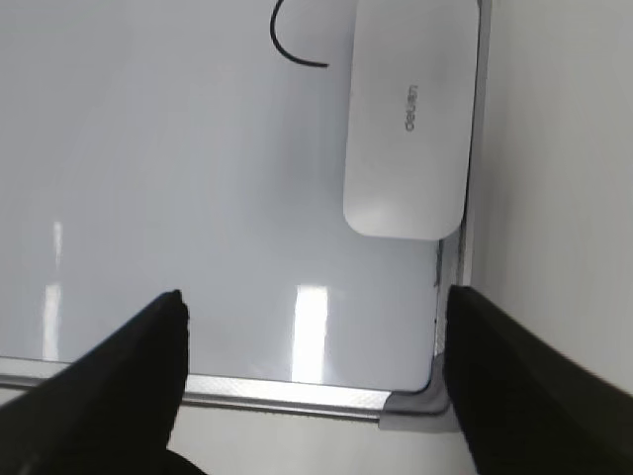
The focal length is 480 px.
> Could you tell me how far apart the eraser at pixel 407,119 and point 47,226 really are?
8.7in
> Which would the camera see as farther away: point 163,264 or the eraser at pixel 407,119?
Point 163,264
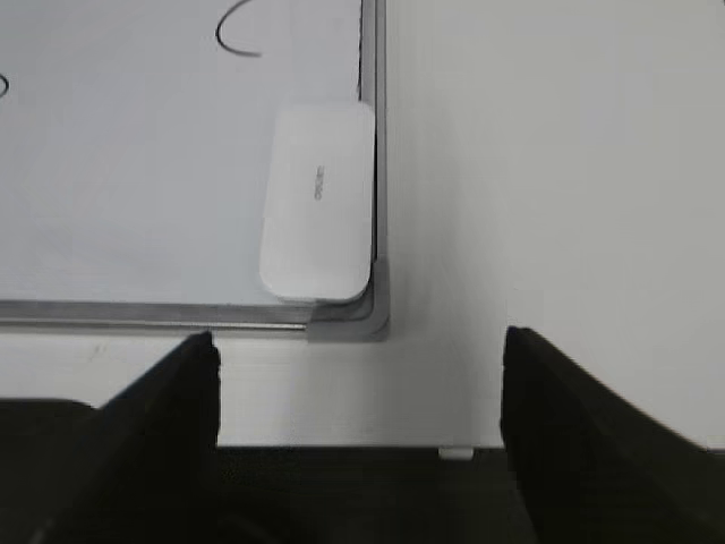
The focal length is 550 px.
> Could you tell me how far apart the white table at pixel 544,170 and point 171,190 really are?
9.5in
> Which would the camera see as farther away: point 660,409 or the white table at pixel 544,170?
The white table at pixel 544,170
